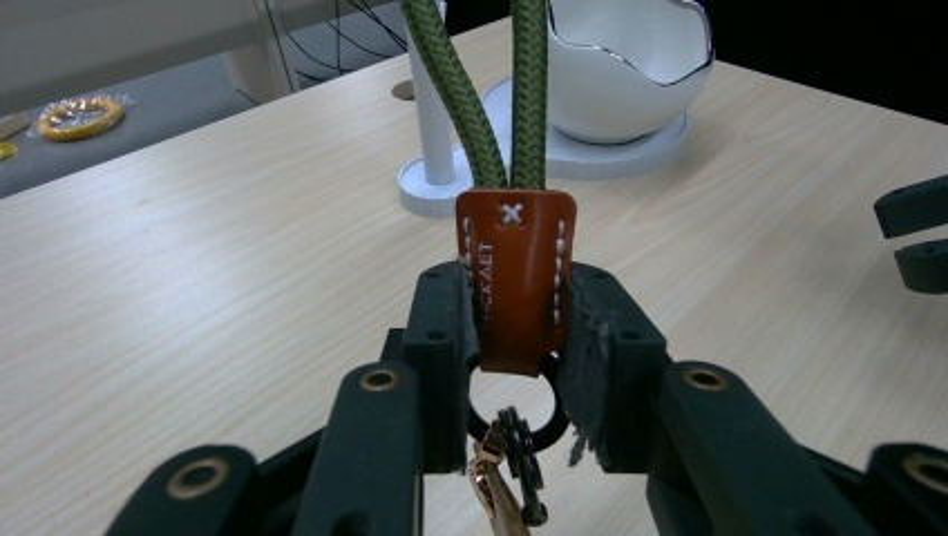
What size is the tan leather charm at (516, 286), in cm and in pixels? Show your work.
True span: about 3.5 cm
Endpoints: (516, 190), (516, 371)
Span in the image = 371 - 190 = 181 px
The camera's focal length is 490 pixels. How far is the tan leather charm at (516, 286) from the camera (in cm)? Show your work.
Depth = focal length * true span / span in the image = 490 * 3.5 / 181 = 9.5 cm
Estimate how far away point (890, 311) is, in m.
0.261
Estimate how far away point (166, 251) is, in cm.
31.9
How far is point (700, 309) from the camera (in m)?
0.266
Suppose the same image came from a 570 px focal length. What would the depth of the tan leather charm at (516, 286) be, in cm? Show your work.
Depth = focal length * true span / span in the image = 570 * 3.5 / 181 = 11.0 cm
